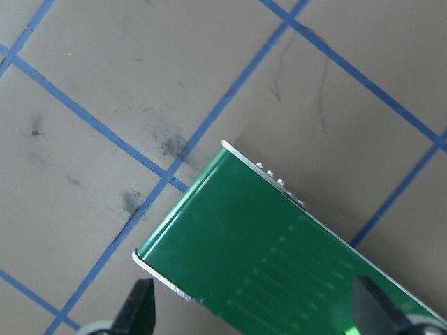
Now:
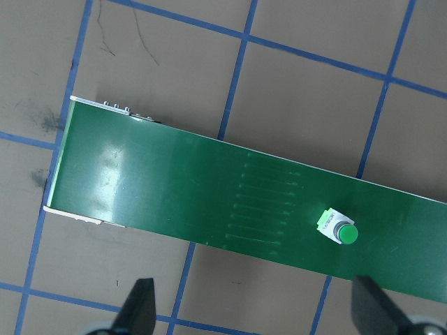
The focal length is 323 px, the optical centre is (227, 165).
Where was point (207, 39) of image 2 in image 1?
[393, 127]
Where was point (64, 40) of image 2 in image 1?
[231, 60]
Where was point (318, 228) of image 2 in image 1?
out of view
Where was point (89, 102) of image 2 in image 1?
[245, 159]
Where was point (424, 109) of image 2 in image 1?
out of view
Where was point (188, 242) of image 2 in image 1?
out of view
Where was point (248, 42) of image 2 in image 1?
[438, 149]
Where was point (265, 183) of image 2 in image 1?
out of view
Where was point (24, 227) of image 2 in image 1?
[91, 248]
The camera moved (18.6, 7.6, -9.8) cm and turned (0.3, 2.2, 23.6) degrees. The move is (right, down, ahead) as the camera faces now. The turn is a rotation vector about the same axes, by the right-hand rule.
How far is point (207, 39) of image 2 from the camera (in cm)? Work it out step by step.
In image 1: (393, 127)
Lens distortion: small
With the camera's turn undone = (393, 127) rotated by (-0.3, -2.2, -23.6) degrees = (350, 70)
Parallax in x = 350 − 207 = 143 px
Pixels from centre = 350 − 227 = 123 px
Depth = (focal length × move right − pixels from centre × move ahead) ÷ parallax = (323 × 18.6 − 123 × (-9.8)) ÷ 143 = (6007.8 − (-1205.4)) ÷ 143 = 7213.2 ÷ 143 = 50.4 cm
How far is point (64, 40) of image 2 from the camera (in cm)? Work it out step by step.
In image 1: (231, 60)
Lens distortion: small
With the camera's turn undone = (231, 60) rotated by (-0.3, -2.2, -23.6) degrees = (177, 71)
Parallax in x = 177 − 64 = 113 px
Pixels from centre = 177 − 227 = -50 px
Depth = (focal length × move right − pixels from centre × move ahead) ÷ parallax = (323 × 18.6 − (-50) × (-9.8)) ÷ 113 = (6007.8 − 490) ÷ 113 = 5517.8 ÷ 113 = 48.8 cm
